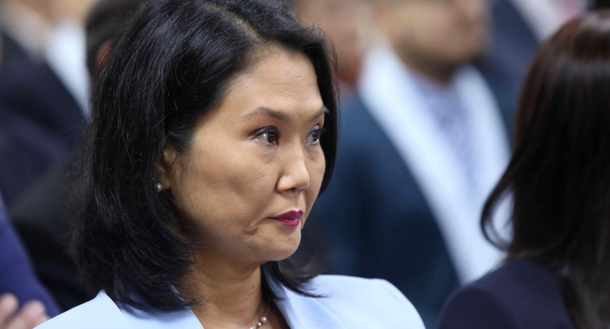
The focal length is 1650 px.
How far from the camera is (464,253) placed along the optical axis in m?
7.87

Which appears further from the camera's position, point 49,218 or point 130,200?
point 49,218

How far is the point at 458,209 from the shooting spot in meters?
7.97

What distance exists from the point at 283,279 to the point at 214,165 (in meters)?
0.78

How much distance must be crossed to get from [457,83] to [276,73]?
5.69m

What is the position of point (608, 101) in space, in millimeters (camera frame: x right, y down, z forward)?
(823, -172, 4469)

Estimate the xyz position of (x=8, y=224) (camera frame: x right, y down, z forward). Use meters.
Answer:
(-0.80, 0.16, 4.42)

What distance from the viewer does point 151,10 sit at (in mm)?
3590

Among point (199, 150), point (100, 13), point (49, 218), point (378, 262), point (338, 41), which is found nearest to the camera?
point (199, 150)

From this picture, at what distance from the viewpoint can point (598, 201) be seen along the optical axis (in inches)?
179

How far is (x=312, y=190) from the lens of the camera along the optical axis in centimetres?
358

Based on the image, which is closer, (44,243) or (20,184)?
(44,243)

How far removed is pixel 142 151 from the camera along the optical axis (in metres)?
3.36

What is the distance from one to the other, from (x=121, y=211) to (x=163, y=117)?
228 millimetres

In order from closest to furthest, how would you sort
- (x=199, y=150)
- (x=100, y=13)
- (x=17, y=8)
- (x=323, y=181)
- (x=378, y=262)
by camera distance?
(x=199, y=150) → (x=323, y=181) → (x=100, y=13) → (x=378, y=262) → (x=17, y=8)

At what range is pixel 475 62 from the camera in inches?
393

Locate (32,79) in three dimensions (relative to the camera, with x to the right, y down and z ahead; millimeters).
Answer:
(-1453, -452, 8797)

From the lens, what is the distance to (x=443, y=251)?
768 cm

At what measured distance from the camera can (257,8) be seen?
3.63 metres

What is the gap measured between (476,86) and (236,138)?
589 cm

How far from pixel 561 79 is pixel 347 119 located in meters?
3.24

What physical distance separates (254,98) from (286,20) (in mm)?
346

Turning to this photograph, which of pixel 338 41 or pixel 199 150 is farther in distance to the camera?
pixel 338 41
